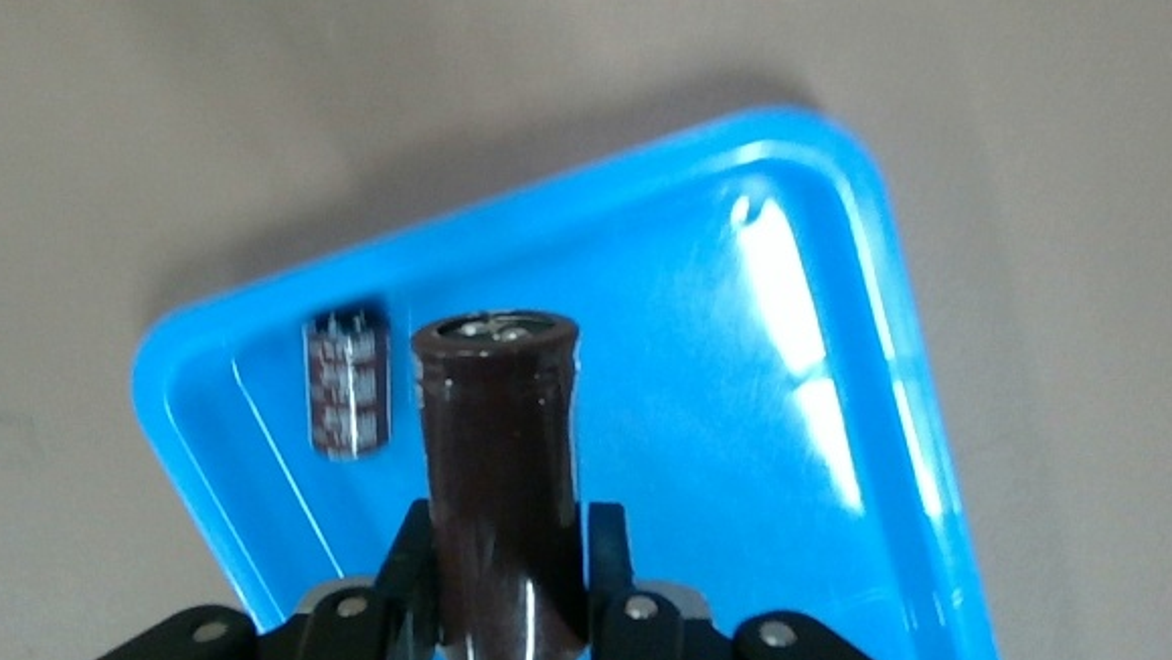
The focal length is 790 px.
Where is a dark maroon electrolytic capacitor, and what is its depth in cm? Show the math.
Pixel: (498, 371)
Edge pixels: (431, 500), (575, 495)
Size in pixels = sqrt((575 - 431)**2 + (500 - 495)**2) = 144 px
Actual size ~ 2.5 cm
Depth = focal length * actual size / size in pixels = 790 * 2.5 / 144 = 13.7 cm
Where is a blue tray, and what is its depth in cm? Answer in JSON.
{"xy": [758, 420], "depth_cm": 29.2}
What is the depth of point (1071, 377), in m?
0.284
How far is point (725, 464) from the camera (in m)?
0.298
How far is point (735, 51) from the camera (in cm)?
25.5
